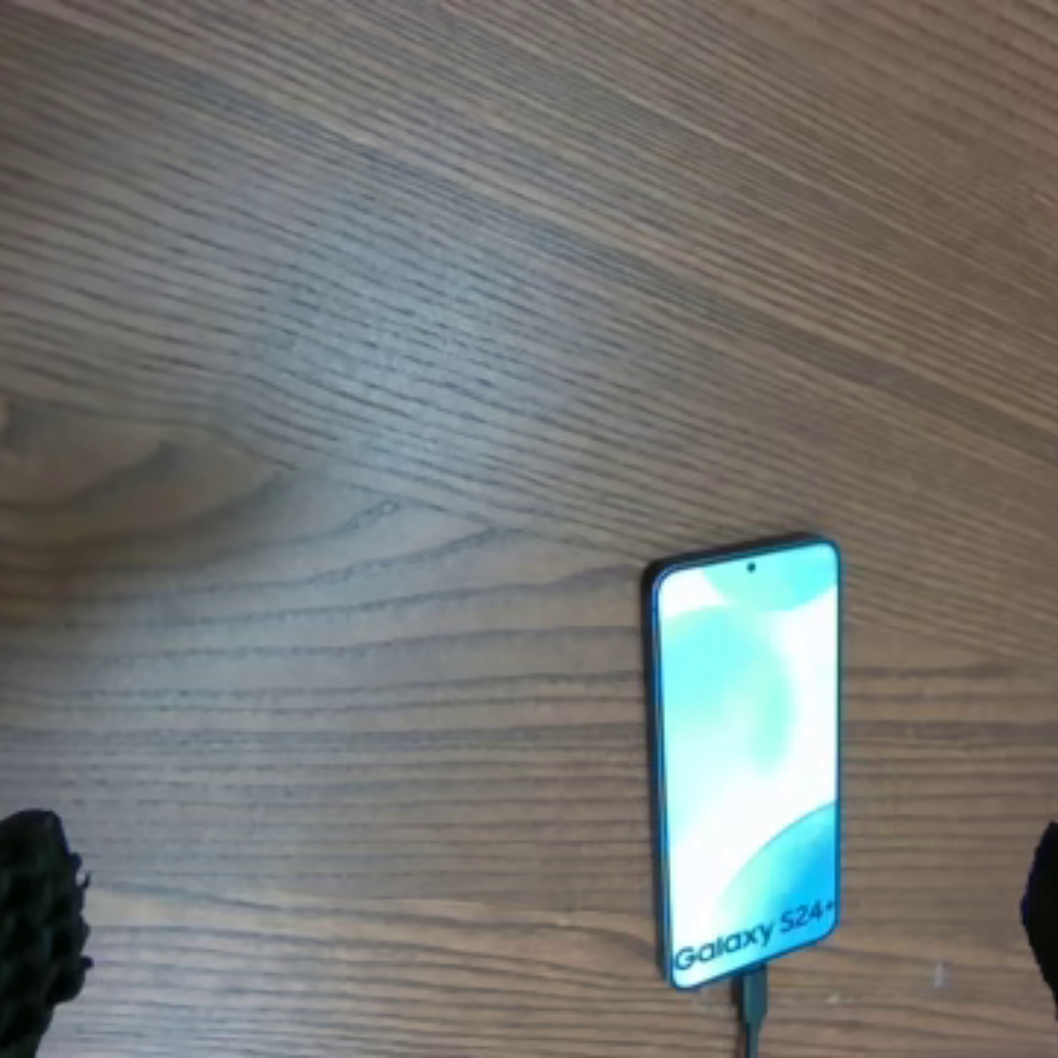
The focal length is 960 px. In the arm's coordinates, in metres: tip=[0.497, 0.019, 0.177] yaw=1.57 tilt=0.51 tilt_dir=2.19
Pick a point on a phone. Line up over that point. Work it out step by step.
Phone: at (742, 601)
Going straight down, the gripper lands at: (253, 549)
Offset right in the picture ≈ 0.154 m
Offset up in the picture ≈ -0.026 m
Picture right, in the arm's axes = (cos(yaw), sin(yaw)) = (cos(1.57), sin(1.57)) = (0.001, 1.000)
Picture up, in the arm's axes = (-sin(yaw), cos(yaw)) = (-1.000, 0.001)
Move = offset right · picture right + offset up · picture up = 0.154 · (0.001, 1.000) + (-0.026) · (-1.000, 0.001) = (0.026, 0.154) m
Target = tip + move = (0.497, 0.019) + (0.026, 0.154) = (0.523, 0.173) m
Length of the move = √(0.026² + 0.154²) = 0.156 m
Already lined up (within 0.02 m)? 0.156 ≥ 0.02, so no
